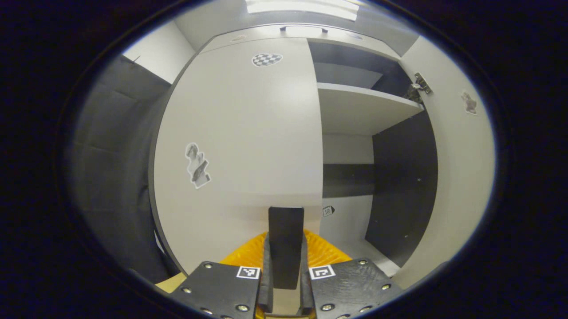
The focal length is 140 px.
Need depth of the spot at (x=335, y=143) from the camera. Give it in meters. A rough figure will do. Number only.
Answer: 0.45
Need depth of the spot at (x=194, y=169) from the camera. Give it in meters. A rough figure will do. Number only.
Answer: 0.16
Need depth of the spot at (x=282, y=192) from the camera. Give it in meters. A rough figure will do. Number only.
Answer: 0.15
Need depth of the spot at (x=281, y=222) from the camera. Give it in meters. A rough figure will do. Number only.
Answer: 0.11
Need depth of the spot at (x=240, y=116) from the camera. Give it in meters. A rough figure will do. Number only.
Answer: 0.16
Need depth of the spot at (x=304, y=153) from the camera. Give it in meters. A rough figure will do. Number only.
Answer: 0.15
